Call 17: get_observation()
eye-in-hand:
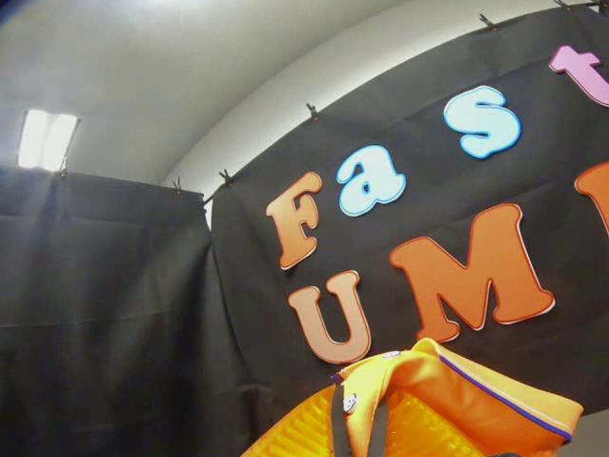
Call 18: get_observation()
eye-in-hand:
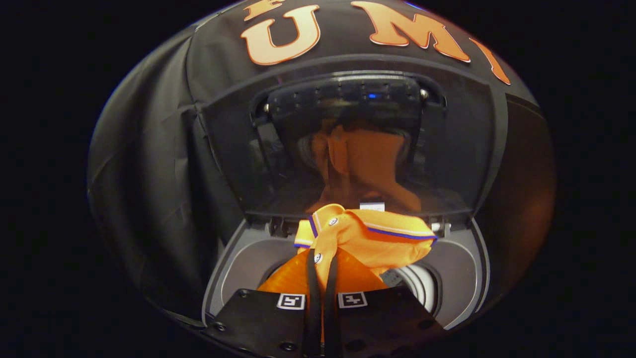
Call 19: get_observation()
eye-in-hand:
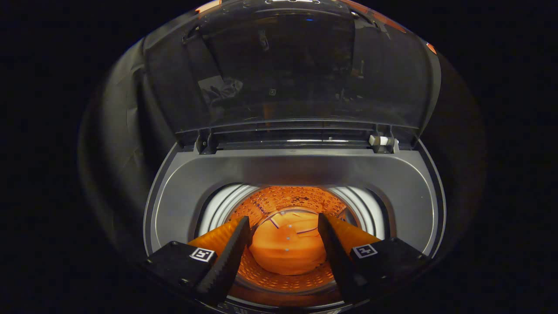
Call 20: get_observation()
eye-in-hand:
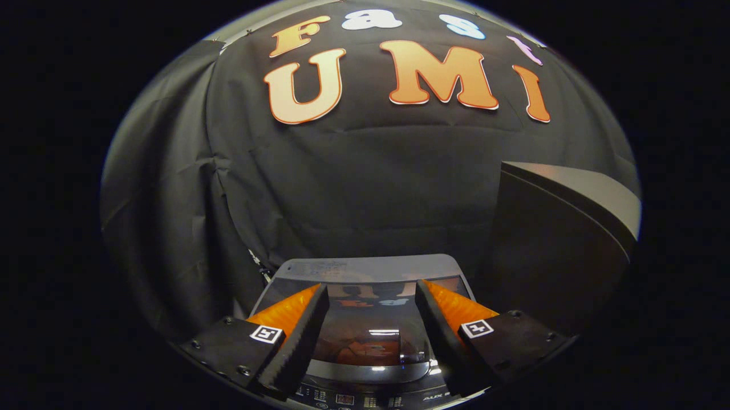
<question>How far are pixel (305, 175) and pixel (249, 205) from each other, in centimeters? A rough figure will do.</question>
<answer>Around 30 centimeters</answer>
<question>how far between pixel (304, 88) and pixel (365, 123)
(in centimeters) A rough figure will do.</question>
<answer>Around 27 centimeters</answer>
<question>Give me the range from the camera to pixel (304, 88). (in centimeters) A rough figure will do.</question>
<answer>Around 45 centimeters</answer>
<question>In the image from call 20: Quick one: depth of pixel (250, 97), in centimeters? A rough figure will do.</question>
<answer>Around 47 centimeters</answer>
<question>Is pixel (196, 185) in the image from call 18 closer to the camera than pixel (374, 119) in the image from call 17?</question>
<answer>Yes</answer>
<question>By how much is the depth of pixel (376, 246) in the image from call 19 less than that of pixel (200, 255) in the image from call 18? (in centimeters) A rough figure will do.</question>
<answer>47 centimeters</answer>
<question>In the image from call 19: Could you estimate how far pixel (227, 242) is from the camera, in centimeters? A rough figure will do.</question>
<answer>Around 9 centimeters</answer>
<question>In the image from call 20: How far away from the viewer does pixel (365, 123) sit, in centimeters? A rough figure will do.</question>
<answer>Around 48 centimeters</answer>
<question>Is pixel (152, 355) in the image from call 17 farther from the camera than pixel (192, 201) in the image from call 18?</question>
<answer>Yes</answer>
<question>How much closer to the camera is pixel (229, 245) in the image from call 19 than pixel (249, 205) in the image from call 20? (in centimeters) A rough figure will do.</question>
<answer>56 centimeters</answer>
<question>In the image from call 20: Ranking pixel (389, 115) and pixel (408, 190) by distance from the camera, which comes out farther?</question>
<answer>Pixel (408, 190)</answer>
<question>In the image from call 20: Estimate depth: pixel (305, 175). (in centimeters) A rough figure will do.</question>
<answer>Around 59 centimeters</answer>
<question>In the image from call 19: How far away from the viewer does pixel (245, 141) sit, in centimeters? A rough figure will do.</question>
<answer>Around 19 centimeters</answer>
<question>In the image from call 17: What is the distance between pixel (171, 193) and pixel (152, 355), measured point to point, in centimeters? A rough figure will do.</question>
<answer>Around 90 centimeters</answer>
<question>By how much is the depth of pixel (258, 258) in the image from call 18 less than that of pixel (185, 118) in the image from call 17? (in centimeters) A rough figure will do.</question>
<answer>271 centimeters</answer>
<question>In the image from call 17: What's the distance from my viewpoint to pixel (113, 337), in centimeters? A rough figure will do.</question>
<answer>Around 86 centimeters</answer>
